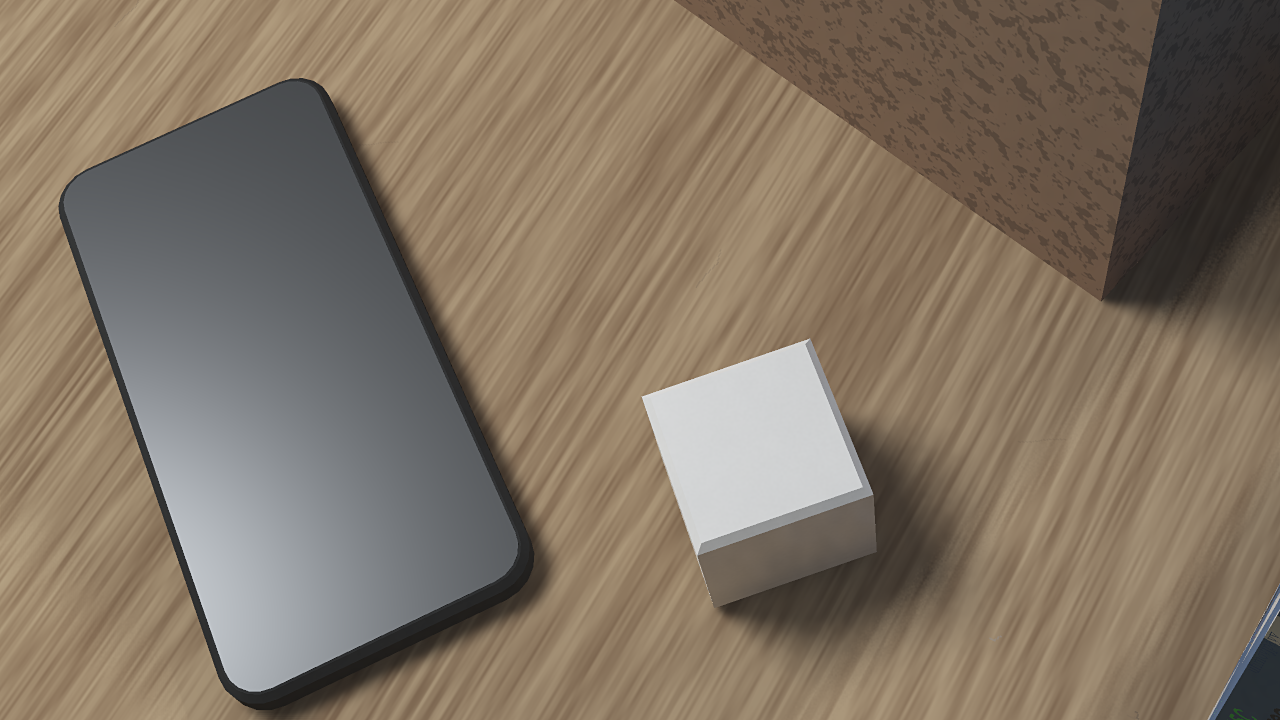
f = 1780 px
Q: Need the farther of the phone seen at 290,396 and the block seen at 763,472 from the camera.
A: The phone
Q: How far back from the lens is the spot at 179,133?
A: Approximately 0.416 metres
Q: I'd like the distance from the camera to the spot at 753,381.
A: Approximately 0.340 metres
Q: depth from camera for the spot at 758,290
A: Approximately 0.387 metres
Q: How far off is the spot at 318,664 from whoever took this picture?
A: Approximately 0.355 metres
Q: How far off is the phone seen at 290,396 from the spot at 179,133?
A: Approximately 0.077 metres
